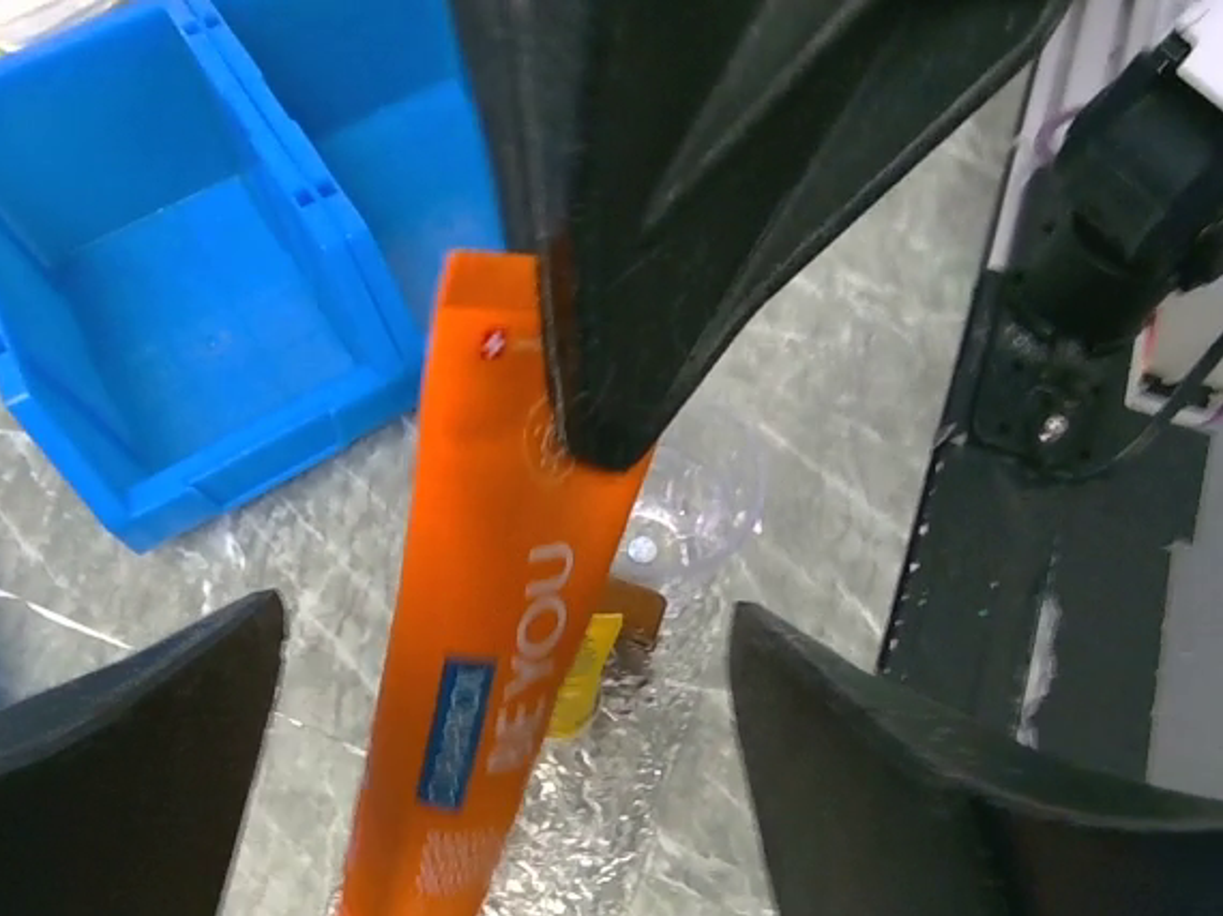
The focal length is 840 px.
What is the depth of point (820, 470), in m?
0.43
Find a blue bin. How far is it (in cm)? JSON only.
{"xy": [189, 344], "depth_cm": 47.1}
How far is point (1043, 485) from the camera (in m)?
0.41
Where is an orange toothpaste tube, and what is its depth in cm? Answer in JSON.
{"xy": [513, 526], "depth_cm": 11.8}
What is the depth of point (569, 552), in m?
0.12
